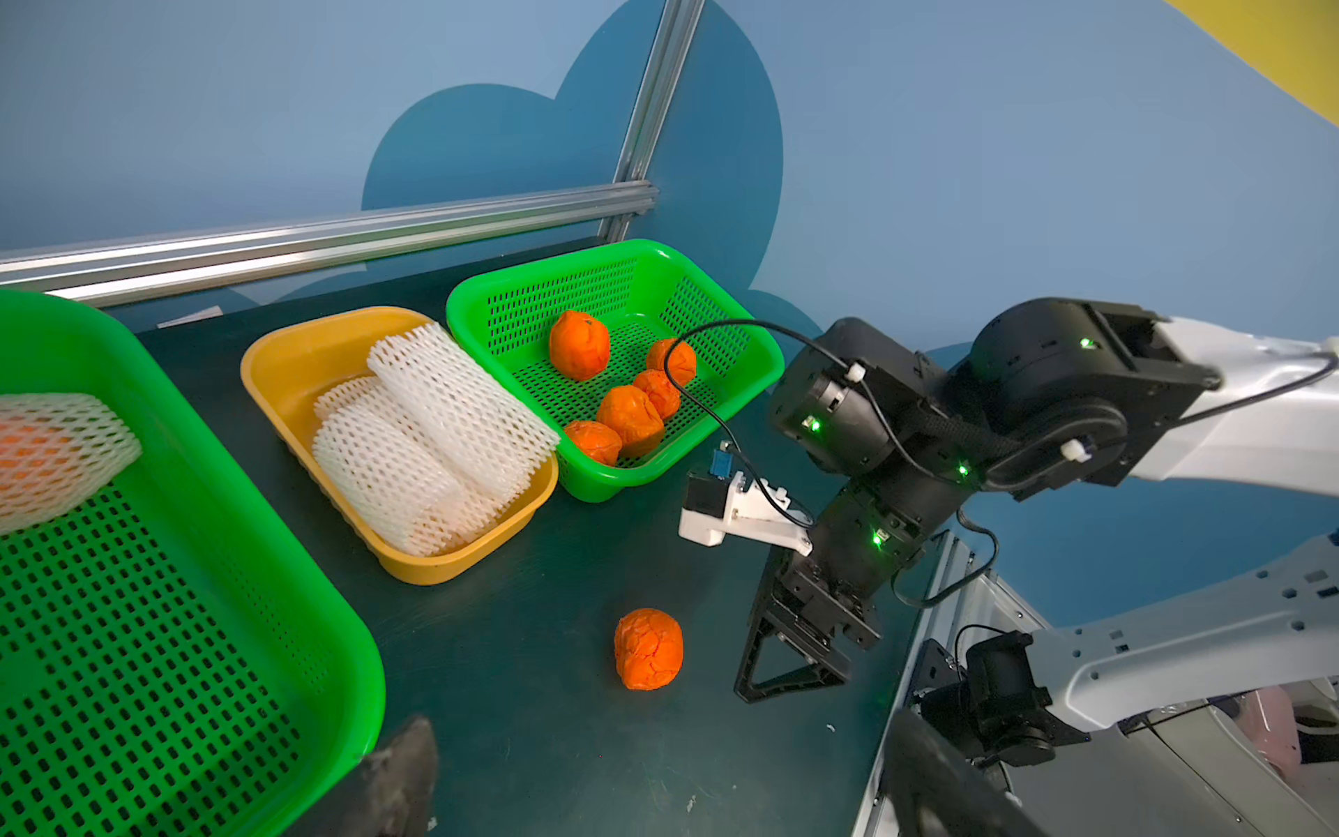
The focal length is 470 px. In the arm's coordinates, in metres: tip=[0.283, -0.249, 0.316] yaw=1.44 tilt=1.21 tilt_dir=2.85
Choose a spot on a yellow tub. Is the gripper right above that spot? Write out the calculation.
Yellow tub: pixel (290, 340)
Going straight down, the gripper lands at: (487, 820)
Offset right in the picture: about -0.230 m
Offset up in the picture: about 0.285 m
Picture right, in the arm's axes = (cos(yaw), sin(yaw)) = (cos(1.44), sin(1.44)) = (0.130, 0.991)
Picture up, in the arm's axes = (-sin(yaw), cos(yaw)) = (-0.991, 0.130)
Move = offset right * picture right + offset up * picture up = -0.230 * (0.130, 0.991) + 0.285 * (-0.991, 0.130) = (-0.312, -0.191) m
Target = tip + move = (0.283, -0.249) + (-0.312, -0.191) = (-0.029, -0.440) m
Distance to move = sqrt((-0.312)^2 + (-0.191)^2) = 0.366 m
Lined up (within 0.02 m)? 0.366 >= 0.02, so no
